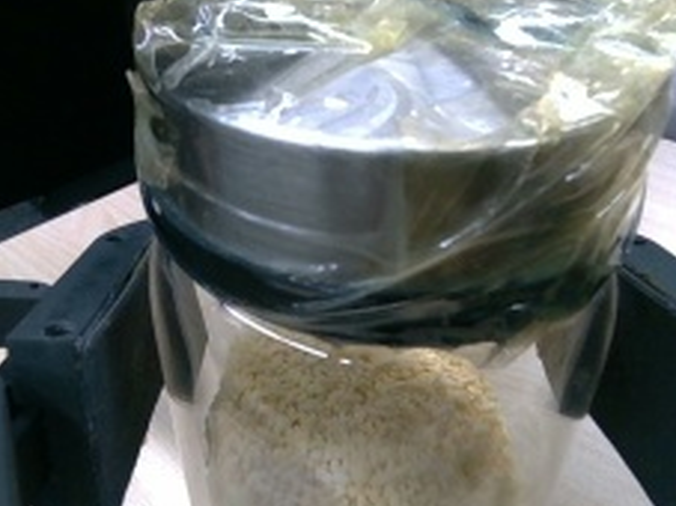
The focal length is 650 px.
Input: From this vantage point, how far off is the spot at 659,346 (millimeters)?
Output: around 79 mm
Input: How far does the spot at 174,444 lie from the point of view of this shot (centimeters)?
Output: around 26.5 cm
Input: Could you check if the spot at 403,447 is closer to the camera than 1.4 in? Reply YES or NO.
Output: NO
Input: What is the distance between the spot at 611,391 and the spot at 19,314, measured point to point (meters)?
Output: around 0.183 m
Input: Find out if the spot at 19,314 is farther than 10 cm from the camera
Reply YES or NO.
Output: YES
